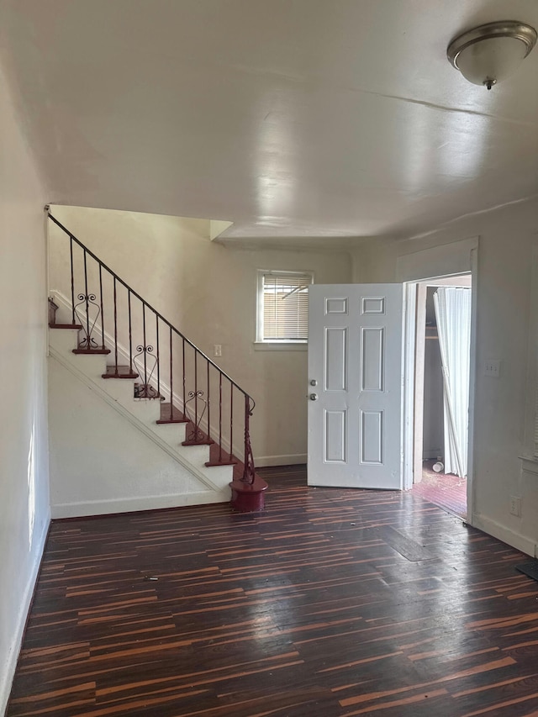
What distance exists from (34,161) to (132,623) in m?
2.52

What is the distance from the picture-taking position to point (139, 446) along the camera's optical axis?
396 centimetres

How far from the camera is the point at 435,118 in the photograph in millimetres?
2088

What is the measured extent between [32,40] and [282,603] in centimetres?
275

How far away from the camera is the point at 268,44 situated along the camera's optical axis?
155cm

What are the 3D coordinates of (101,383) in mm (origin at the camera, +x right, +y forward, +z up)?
(-1346, 3824, -202)

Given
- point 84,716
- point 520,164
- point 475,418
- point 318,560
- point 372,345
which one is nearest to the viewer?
point 84,716

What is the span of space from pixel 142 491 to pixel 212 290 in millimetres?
2181

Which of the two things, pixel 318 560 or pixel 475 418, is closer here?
pixel 318 560

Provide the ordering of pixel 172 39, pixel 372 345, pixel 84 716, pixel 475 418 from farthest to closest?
pixel 372 345, pixel 475 418, pixel 84 716, pixel 172 39

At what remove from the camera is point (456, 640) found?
2.32 metres

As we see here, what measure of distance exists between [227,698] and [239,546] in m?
1.40

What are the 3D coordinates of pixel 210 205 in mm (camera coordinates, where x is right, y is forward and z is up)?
(-432, 3520, 1130)

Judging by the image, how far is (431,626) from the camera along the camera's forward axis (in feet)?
7.99

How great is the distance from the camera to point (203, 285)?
503 centimetres

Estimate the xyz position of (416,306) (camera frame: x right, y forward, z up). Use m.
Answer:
(1.44, 4.66, 0.51)

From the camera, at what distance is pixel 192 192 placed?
3.21 m

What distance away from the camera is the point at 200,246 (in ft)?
16.4

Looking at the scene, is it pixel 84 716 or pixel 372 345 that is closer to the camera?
pixel 84 716

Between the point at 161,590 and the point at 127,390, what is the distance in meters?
1.65

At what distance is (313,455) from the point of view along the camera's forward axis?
186 inches

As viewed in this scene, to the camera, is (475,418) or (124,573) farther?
(475,418)

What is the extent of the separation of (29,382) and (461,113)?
249 centimetres
